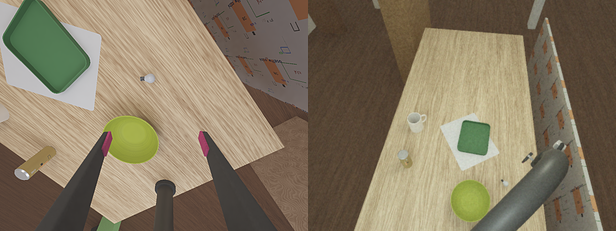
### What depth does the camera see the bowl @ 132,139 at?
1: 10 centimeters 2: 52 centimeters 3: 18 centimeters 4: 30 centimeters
2: 52 centimeters

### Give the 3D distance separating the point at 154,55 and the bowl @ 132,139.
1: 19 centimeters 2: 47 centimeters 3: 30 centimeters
3: 30 centimeters

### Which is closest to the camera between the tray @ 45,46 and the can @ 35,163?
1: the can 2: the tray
2: the tray

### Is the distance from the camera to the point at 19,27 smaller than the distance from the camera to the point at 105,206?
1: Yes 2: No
1: Yes

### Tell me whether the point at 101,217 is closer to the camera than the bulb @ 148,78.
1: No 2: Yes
1: No

